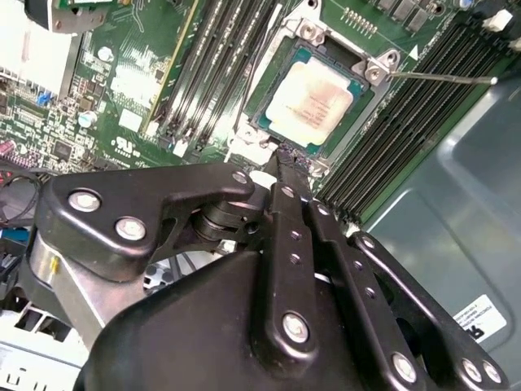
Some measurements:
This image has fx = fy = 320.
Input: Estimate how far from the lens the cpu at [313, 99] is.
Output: Depth: 19.4 cm.
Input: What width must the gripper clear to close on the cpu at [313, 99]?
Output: Maybe 4.4 cm.
